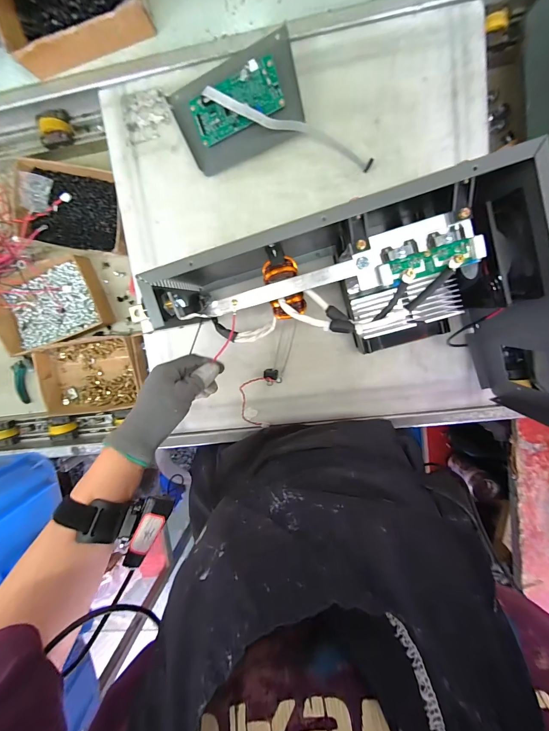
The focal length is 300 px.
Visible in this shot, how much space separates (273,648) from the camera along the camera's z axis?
157 mm

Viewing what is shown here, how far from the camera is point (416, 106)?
17.22 inches

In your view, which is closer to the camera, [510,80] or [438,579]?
[438,579]

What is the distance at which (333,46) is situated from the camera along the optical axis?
433 mm

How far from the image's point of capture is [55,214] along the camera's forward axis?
59.0 centimetres

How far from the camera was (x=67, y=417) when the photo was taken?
0.64 meters

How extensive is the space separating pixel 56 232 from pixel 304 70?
0.54m

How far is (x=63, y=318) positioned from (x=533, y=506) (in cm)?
97.8

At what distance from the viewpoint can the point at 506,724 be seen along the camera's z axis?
13.1cm

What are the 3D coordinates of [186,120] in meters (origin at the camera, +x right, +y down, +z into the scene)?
(-0.138, -0.388, 0.458)

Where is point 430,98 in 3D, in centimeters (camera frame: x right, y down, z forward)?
(23.6, -40.6, 43.3)

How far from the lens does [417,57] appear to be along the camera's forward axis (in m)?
0.42

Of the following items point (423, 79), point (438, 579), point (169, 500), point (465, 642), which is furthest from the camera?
point (423, 79)

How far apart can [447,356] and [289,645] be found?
1.550 feet

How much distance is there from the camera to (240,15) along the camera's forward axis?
0.44 metres

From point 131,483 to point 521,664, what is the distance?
318 millimetres

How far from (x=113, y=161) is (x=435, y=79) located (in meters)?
0.53

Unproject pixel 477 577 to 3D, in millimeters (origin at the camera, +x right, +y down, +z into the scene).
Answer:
(119, 123, 179)

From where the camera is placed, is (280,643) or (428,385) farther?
(428,385)

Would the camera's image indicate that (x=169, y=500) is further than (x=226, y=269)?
No

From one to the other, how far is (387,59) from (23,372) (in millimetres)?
912

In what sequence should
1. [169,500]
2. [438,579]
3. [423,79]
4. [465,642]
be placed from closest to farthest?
[465,642], [438,579], [169,500], [423,79]

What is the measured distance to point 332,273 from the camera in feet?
1.16
